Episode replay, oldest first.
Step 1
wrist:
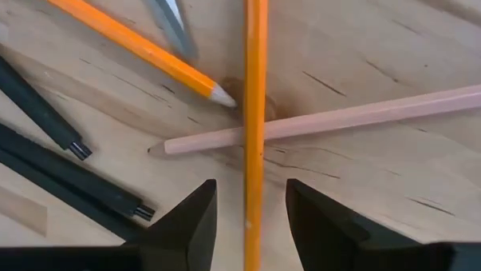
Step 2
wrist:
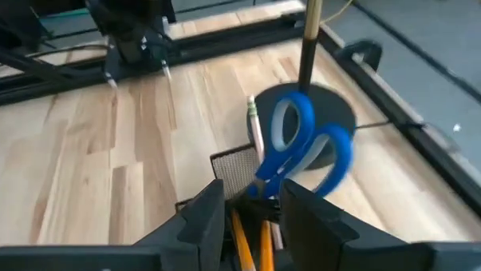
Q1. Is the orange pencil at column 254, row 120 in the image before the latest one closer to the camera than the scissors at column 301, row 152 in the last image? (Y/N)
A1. Y

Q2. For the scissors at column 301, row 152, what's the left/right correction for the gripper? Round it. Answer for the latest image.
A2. right: 4 centimetres

